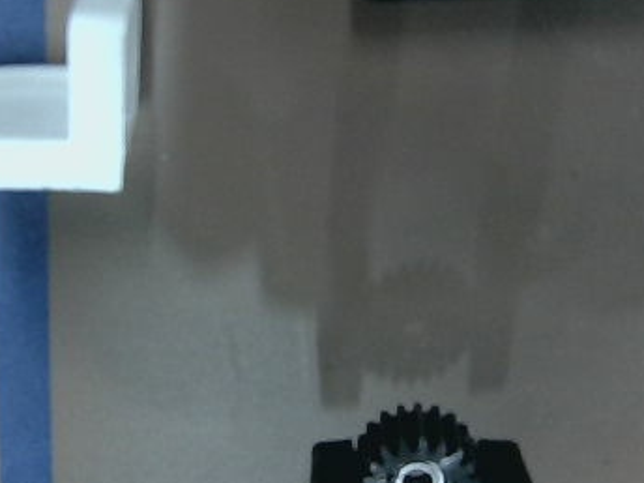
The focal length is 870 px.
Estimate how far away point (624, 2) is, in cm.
14.2
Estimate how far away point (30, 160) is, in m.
0.117
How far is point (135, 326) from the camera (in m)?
0.158
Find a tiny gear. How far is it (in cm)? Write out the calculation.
Pixel: (414, 453)
Opposite edges: (364, 479), (474, 469)
Apparent span = √((474 - 364)² + (479 - 469)²) = 110 px
True span ≈ 1.9 cm
Depth = focal length × true span / apparent span = 870 × 1.9 / 110 = 15.0 cm
